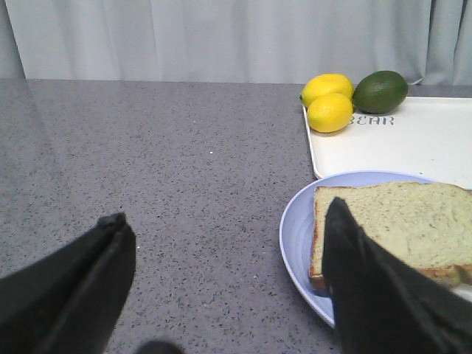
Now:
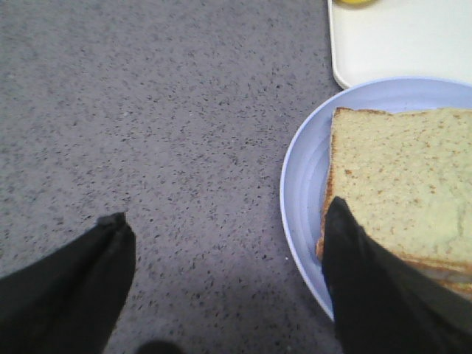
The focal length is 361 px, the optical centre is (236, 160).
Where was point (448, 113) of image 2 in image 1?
[393, 184]
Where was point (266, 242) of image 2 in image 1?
[271, 283]
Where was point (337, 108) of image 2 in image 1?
[317, 187]
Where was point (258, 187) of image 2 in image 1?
[263, 247]
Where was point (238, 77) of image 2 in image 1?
[244, 177]
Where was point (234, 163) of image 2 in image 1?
[243, 231]
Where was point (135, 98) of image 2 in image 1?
[167, 190]
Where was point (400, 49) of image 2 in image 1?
[362, 160]
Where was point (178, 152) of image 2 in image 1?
[199, 224]
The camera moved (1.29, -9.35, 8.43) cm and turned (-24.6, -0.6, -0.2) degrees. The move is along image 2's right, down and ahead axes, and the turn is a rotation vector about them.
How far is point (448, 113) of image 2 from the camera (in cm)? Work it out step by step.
Same point in image 1: (393, 184)
Lens distortion: small
With the camera's turn undone = (393, 184) rotated by (24.6, 0.6, 0.2) degrees = (408, 23)
Disparity in y = 23 - 113 = -90 px
Pixels from centre = 23 - 160 = -137 px
Depth = (focal length * move down - pixels from centre * move ahead) / disparity = (361 * (-9.35) - (-137) * 8.43) / (-90) = (-3375.35 - (-1154.91)) / (-90) = -2220.44 / (-90) = 24.7 cm
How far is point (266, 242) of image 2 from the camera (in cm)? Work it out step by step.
Same point in image 1: (271, 283)
Lens distortion: small
With the camera's turn undone = (271, 283) rotated by (24.6, 0.6, 0.2) degrees = (273, 124)
Disparity in y = 124 - 242 = -118 px
Pixels from centre = 124 - 160 = -36 px
Depth = (focal length * move down - pixels from centre * move ahead) / disparity = (361 * (-9.35) - (-36) * 8.43) / (-118) = (-3375.35 - (-303.48)) / (-118) = -3071.87 / (-118) = 26.0 cm
